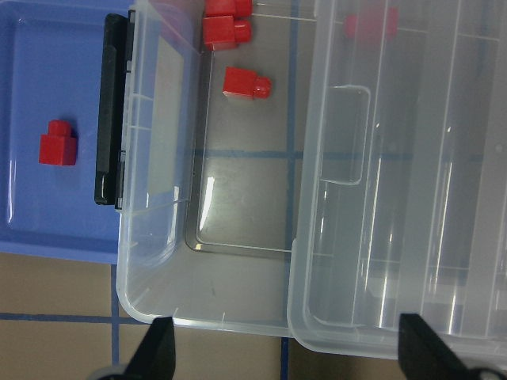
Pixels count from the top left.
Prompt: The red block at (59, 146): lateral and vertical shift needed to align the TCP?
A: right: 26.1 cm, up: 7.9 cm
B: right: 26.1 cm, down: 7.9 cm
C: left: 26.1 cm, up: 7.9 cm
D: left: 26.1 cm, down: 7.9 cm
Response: C

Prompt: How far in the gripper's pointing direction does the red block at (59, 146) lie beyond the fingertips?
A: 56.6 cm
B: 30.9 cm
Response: B

